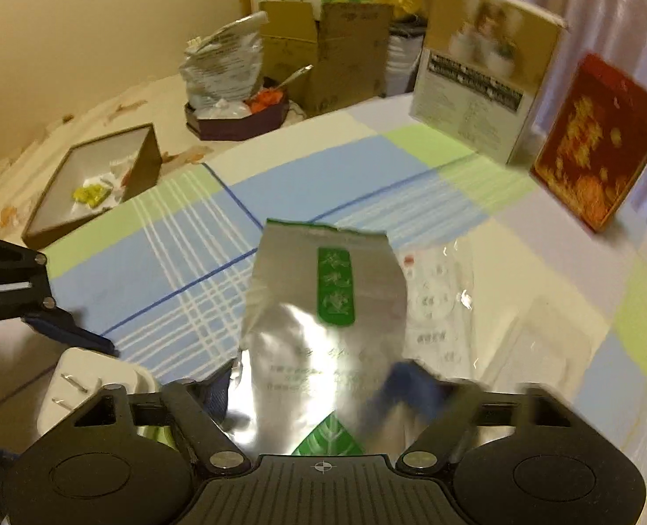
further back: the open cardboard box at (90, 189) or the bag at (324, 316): the open cardboard box
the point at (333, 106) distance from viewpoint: 995 millimeters
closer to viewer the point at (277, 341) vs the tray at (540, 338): the point at (277, 341)
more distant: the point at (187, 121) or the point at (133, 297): the point at (187, 121)
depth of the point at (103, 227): 217 millimeters
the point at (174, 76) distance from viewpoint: 1191 millimeters
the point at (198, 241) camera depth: 210 millimeters
